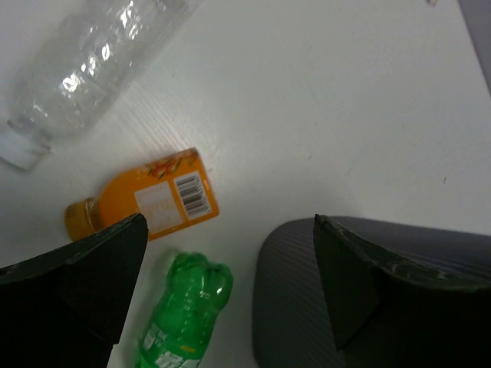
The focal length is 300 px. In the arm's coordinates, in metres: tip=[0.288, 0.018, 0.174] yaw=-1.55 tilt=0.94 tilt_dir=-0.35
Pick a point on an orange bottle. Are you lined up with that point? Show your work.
Orange bottle: at (169, 189)
Going straight down, the gripper lands at: (180, 205)
Offset right in the picture ~ -0.008 m
Offset up in the picture ~ 0.012 m
Picture right, in the arm's axes = (cos(yaw), sin(yaw)) = (cos(-1.55), sin(-1.55)) = (0.021, -1.000)
Picture up, in the arm's axes = (-sin(yaw), cos(yaw)) = (1.000, 0.021)
Move = offset right * picture right + offset up * picture up = -0.008 * (0.021, -1.000) + 0.012 * (1.000, 0.021) = (0.012, 0.008) m
New position = tip + move = (0.288, 0.018) + (0.012, 0.008) = (0.300, 0.026) m
Length of the move = sqrt(0.012**2 + 0.008**2) = 0.014 m
Lined up (within 0.02 m)? 0.014 < 0.02, so yes
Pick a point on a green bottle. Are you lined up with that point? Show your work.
Green bottle: at (174, 340)
Going straight down, the gripper lands at: (180, 205)
Offset right in the picture ~ -0.001 m
Offset up in the picture ~ -0.115 m
Picture right, in the arm's axes = (cos(yaw), sin(yaw)) = (cos(-1.55), sin(-1.55)) = (0.021, -1.000)
Picture up, in the arm's axes = (-sin(yaw), cos(yaw)) = (1.000, 0.021)
Move = offset right * picture right + offset up * picture up = -0.001 * (0.021, -1.000) + (-0.115) * (1.000, 0.021) = (-0.115, -0.001) m
New position = tip + move = (0.288, 0.018) + (-0.115, -0.001) = (0.173, 0.017) m
Length of the move = sqrt((-0.115)**2 + (-0.001)**2) = 0.115 m
Lined up (within 0.02 m)? 0.115 >= 0.02, so no
